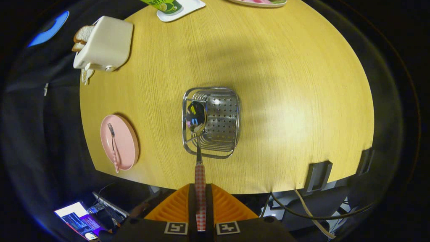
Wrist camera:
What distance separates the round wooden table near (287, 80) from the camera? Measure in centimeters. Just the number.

23

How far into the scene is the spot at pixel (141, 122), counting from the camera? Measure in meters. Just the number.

0.35

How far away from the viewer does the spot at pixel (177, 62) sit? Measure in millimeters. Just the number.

297

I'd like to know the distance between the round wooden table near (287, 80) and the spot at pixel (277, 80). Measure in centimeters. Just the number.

2

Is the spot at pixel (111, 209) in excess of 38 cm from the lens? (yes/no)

Yes

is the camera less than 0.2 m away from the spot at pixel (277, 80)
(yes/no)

No

